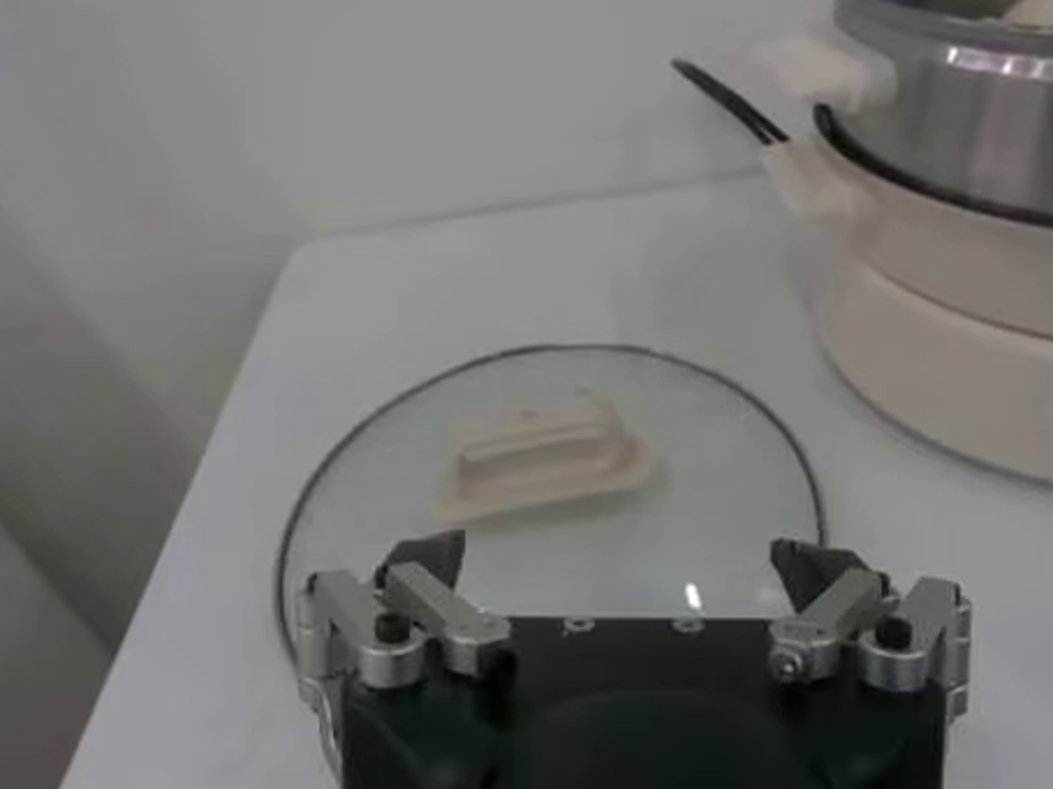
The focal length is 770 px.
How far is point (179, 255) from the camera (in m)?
0.67
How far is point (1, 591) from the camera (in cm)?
66.2
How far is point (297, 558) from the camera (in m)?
0.39
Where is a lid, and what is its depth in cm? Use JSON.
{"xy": [619, 477], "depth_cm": 37.5}
